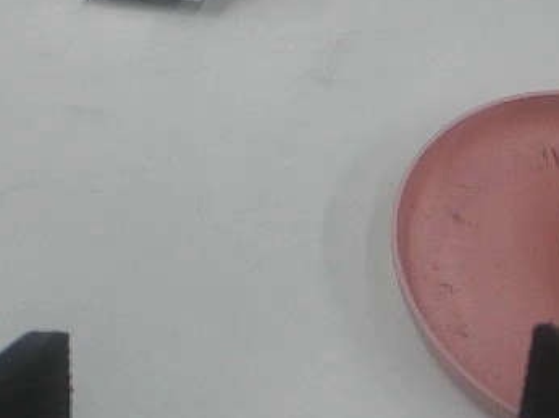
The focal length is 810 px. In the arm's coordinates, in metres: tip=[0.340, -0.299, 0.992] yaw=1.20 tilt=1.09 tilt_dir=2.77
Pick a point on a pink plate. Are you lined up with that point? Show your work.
Pink plate: pixel (491, 259)
Where the gripper would land, going straight down: below the image
Gap right in the image ≈ 0.106 m
Gap up in the image ≈ 0.185 m
Image right, in the arm's axes = (cos(yaw), sin(yaw)) = (cos(1.20), sin(1.20)) = (0.362, 0.932)
Image up, in the arm's axes = (-sin(yaw), cos(yaw)) = (-0.932, 0.362)
Move = gap right · image right + gap up · image up = 0.106 · (0.362, 0.932) + 0.185 · (-0.932, 0.362) = (-0.134, 0.166) m
Target = tip + move = (0.340, -0.299) + (-0.134, 0.166) = (0.206, -0.133) m
Distance to move = √((-0.134)² + 0.166²) = 0.213 m
Lined up (within 0.02 m)? 0.213 ≥ 0.02, so no
